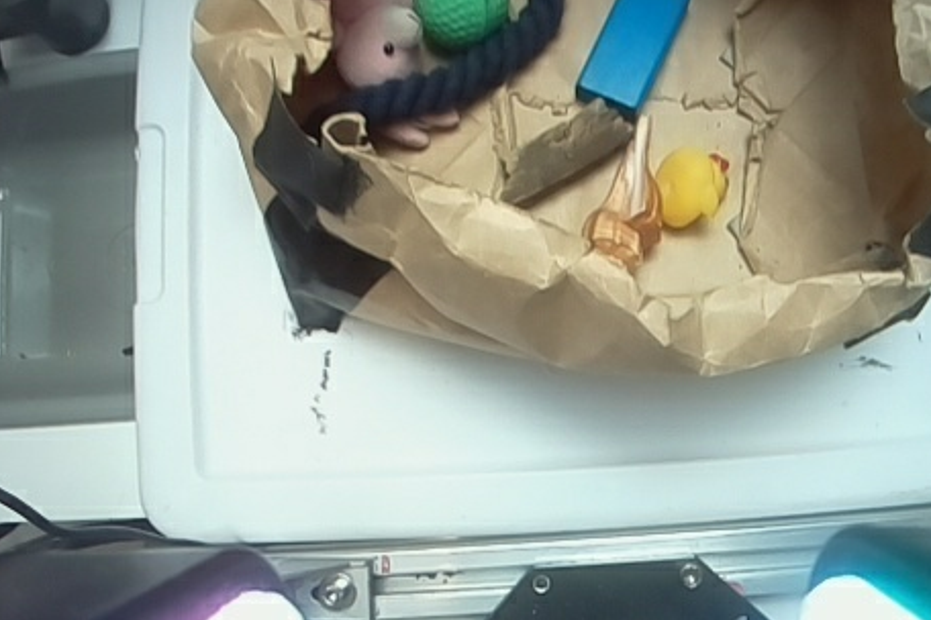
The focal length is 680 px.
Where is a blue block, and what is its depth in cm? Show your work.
Position in the image: (631, 47)
Edge pixels: (603, 30), (664, 59)
Size in the image = √((664 - 603)² + (59 - 30)²) = 68 px
True size ≈ 2.9 cm
Distance = focal length · true size / size in the image = 680 · 2.9 / 68 = 29.0 cm
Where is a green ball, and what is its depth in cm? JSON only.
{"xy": [464, 1], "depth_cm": 26.3}
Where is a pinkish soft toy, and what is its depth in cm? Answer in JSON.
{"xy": [376, 25], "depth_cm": 26.1}
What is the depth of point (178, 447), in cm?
29.3
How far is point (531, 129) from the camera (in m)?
0.30
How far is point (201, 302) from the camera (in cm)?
30.0
